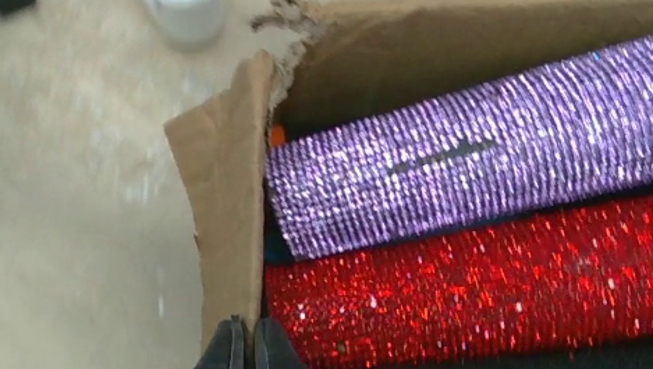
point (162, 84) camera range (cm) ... 30.4
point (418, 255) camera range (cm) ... 16.4
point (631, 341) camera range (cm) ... 16.7
